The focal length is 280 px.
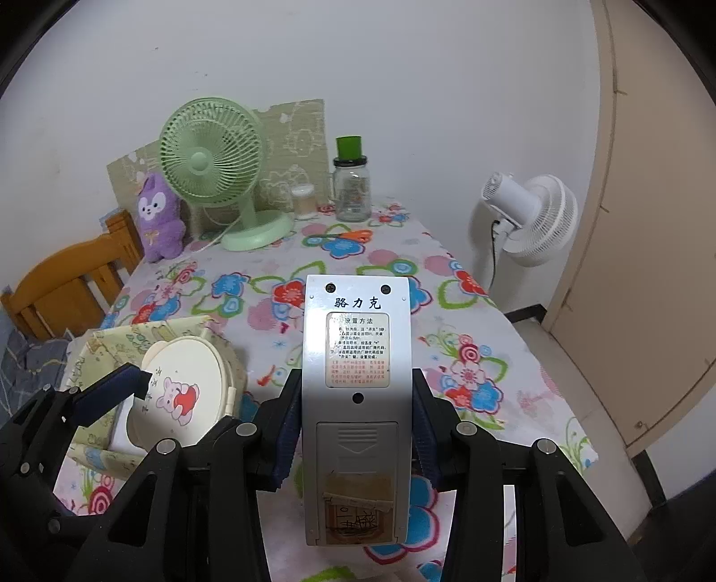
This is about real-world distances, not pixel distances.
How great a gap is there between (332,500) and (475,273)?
100.8 centimetres

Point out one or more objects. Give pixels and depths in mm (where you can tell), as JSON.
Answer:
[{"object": "white remote control", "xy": [356, 358], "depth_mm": 105}, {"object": "small jar", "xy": [303, 202], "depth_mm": 595}, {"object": "wooden chair", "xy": [67, 287]}, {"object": "white fan", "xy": [533, 220], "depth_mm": 604}, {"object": "green fan", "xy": [215, 166], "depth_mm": 374}, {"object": "purple plush toy", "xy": [159, 220], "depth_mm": 496}]

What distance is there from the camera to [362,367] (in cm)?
10.4

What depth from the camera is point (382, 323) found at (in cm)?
10.9

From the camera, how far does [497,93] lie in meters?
0.535

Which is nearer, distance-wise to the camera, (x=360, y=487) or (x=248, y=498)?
(x=248, y=498)

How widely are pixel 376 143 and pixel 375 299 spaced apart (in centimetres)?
64.6

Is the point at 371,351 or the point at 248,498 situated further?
the point at 371,351

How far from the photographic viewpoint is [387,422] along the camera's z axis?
3.89 inches

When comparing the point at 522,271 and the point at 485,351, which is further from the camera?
the point at 522,271

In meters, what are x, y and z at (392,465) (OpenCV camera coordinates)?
(0.014, 0.061, 0.094)

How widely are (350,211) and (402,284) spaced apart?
19.48 inches

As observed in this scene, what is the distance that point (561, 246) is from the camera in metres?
0.542

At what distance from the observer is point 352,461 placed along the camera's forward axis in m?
0.093

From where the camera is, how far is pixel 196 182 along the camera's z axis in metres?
0.390

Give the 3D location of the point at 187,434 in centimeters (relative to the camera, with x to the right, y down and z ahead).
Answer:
(-8.0, 6.1, 10.4)

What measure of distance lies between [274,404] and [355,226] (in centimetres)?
52.1

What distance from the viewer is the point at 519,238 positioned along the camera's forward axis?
0.646 metres
